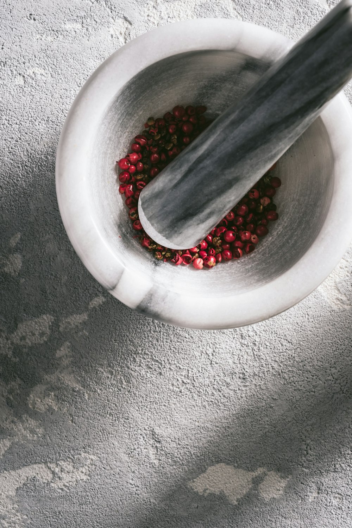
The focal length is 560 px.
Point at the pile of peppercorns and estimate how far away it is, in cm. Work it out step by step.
Location: (158, 158)
Edge pixels: (140, 134), (249, 251)
Size in the image = √((249 − 140)² + (251 − 134)²) = 160 px
Real size ≈ 6.2 cm
Depth = focal length × real size / size in the image = 560 × 6.2 / 160 = 21.7 cm
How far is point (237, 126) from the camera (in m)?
0.178
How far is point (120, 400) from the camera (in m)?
0.254
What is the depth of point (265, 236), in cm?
21.7
